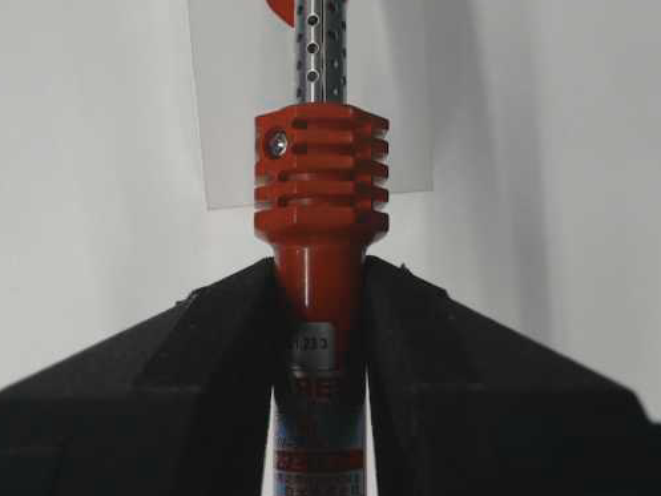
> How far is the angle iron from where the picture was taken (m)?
I don't see an angle iron.
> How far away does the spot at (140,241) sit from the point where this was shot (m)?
The camera is 0.221 meters from the spot at (140,241).
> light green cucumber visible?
no
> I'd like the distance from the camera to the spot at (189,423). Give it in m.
It's about 0.074 meters away.
